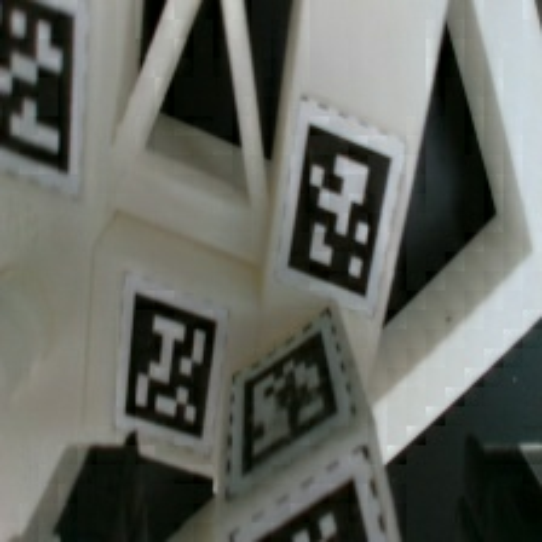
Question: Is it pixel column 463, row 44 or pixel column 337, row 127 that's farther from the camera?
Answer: pixel column 463, row 44

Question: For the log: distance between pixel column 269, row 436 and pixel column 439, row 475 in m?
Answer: 0.192 m

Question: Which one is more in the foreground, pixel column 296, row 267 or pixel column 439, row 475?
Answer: pixel column 296, row 267

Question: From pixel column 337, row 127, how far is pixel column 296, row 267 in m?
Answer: 0.021 m

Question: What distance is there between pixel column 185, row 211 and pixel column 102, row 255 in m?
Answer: 0.020 m

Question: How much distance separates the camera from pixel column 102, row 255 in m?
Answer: 0.092 m

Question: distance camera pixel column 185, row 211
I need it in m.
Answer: 0.097 m

